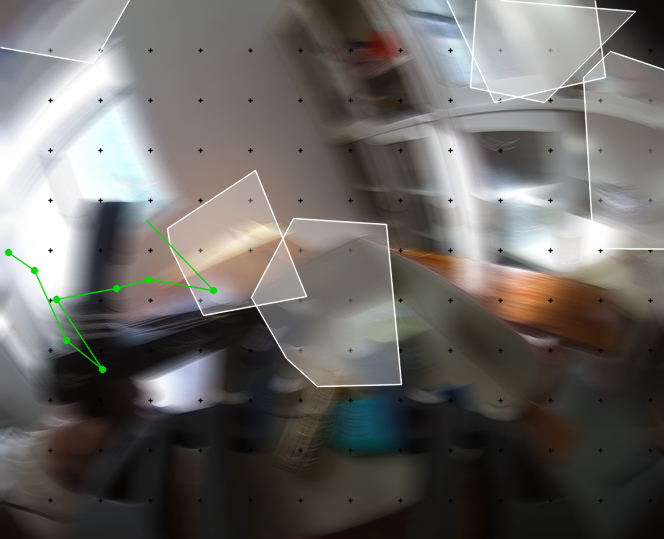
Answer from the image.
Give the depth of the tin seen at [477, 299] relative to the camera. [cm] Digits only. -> 13.7
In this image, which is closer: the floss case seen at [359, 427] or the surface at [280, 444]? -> floss case seen at [359, 427]
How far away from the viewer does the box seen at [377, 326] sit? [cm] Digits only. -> 16.7
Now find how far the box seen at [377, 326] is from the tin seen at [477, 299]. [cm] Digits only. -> 6.9
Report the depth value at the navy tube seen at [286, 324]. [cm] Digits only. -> 25.1
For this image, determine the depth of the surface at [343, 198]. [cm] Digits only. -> 155.9
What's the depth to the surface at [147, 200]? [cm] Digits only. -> 119.1
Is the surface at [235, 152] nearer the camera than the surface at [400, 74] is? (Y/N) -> N
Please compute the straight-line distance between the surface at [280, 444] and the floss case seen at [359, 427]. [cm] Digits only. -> 6.9
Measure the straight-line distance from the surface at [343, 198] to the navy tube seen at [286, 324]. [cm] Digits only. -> 143.9
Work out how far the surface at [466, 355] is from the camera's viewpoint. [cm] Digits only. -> 16.7
